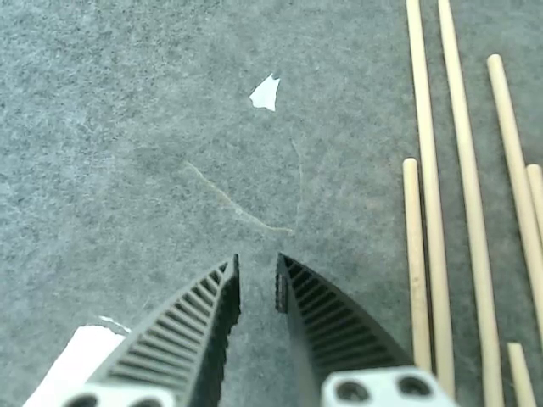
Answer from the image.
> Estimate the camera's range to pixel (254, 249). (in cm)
Around 15.9 centimetres.
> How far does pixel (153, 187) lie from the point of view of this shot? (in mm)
I'd estimate 168 millimetres.
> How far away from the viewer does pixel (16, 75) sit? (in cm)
That's 18.7 centimetres.
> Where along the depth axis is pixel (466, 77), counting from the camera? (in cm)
Its depth is about 17.8 centimetres.
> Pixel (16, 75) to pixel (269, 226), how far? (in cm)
About 14.6 centimetres, straight-line.
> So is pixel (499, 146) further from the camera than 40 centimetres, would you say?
No
